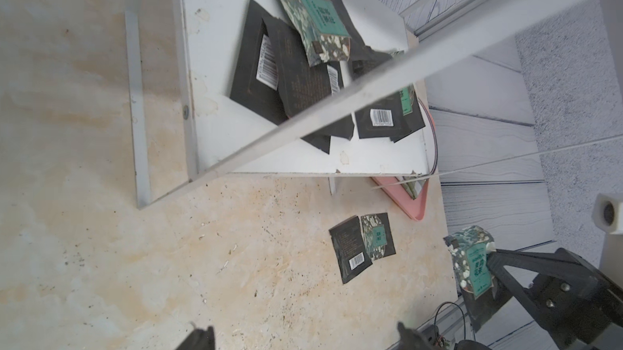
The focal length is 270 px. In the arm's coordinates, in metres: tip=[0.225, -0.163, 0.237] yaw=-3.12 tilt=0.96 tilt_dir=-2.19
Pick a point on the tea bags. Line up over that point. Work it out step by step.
Tea bags: pixel (272, 74)
Spot straight below the gripper: (147, 286)
Error right in the image ≈ 0.024 m
Error up in the image ≈ 0.140 m
Image right, in the arm's axes = (cos(yaw), sin(yaw)) = (cos(-3.12), sin(-3.12)) = (-1.000, -0.022)
Image up, in the arm's axes = (-sin(yaw), cos(yaw)) = (0.022, -1.000)
Move = error right × image right + error up × image up = 0.024 × (-1.000, -0.022) + 0.140 × (0.022, -1.000) = (-0.021, -0.141) m
New position = tip + move = (0.225, -0.163) + (-0.021, -0.141) = (0.204, -0.304) m
Length of the move = √((-0.021)² + (-0.141)²) = 0.143 m
Lined up already (within 0.02 m)? 0.143 ≥ 0.02, so no
